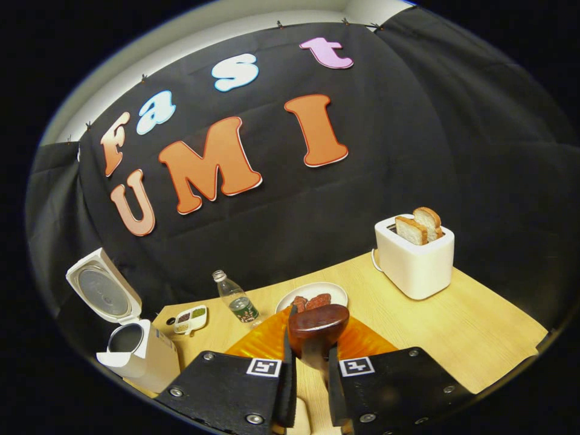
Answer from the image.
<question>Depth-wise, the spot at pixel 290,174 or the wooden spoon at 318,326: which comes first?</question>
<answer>the wooden spoon at 318,326</answer>
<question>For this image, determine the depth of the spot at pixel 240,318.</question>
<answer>41.5 centimetres</answer>
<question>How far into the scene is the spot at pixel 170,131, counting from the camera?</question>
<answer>60.2 centimetres</answer>
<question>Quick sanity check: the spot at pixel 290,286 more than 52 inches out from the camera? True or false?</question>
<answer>false</answer>
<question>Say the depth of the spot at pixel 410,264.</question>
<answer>31.5 centimetres</answer>
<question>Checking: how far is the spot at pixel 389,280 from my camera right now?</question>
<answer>45.3 centimetres</answer>
